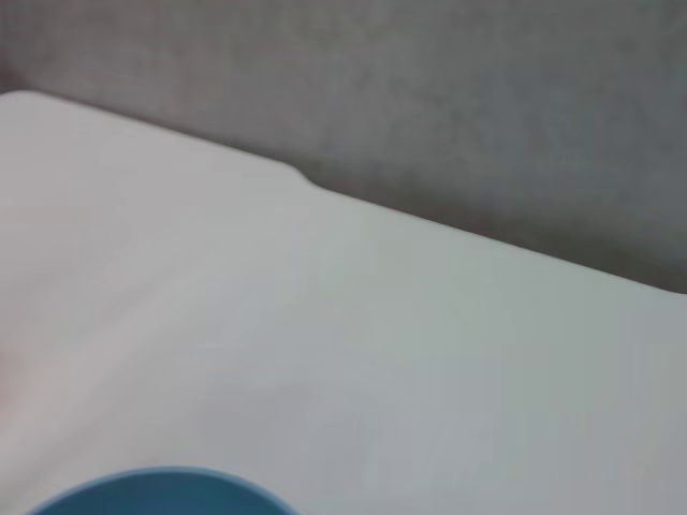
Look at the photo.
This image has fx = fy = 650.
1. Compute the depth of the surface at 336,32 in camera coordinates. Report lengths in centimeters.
approx. 58.1 cm
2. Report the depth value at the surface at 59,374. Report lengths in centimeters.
approx. 41.9 cm
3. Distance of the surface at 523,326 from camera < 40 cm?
no
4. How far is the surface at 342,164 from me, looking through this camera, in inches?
approx. 26.0 in
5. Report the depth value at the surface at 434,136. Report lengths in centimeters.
approx. 58.9 cm
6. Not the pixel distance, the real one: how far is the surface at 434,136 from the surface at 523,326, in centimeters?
approx. 20.4 cm
